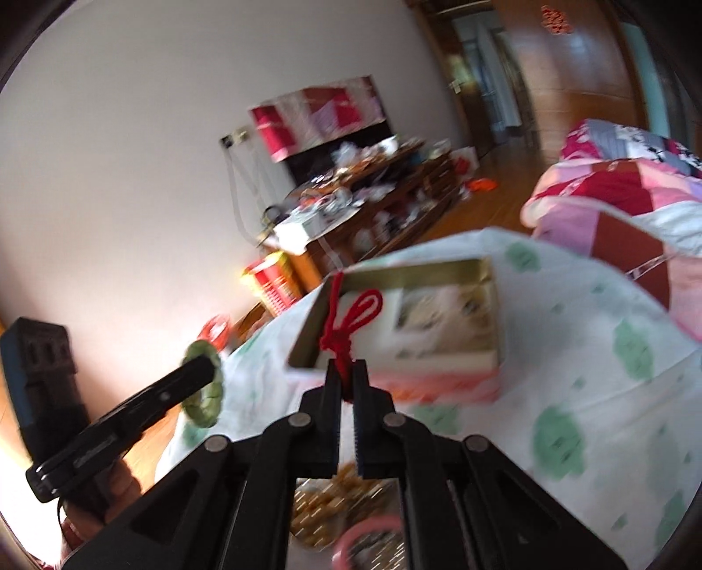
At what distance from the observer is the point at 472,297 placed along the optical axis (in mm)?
270

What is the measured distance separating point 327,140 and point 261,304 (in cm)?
105.0

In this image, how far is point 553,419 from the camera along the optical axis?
0.142 metres

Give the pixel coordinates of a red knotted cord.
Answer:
(346, 324)

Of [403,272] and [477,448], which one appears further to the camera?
[403,272]

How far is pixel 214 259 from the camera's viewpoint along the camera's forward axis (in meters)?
1.366

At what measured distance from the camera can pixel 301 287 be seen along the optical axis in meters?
1.465

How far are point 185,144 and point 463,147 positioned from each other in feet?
8.861

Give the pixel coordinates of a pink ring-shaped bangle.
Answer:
[356,533]

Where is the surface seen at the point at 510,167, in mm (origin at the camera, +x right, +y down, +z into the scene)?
(1733, -1372, 2139)

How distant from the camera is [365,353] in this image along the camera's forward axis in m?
0.272

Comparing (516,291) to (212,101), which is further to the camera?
(212,101)

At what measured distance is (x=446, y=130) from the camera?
7.193ft

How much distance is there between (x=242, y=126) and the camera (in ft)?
3.965

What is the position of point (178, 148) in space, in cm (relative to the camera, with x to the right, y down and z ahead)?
(-86.2, -79.5, 105.1)

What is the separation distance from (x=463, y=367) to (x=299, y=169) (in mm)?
1448

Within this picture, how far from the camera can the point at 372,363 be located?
0.258m

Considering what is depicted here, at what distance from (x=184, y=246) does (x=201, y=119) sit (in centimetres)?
71.7

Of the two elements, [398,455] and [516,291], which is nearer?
[398,455]
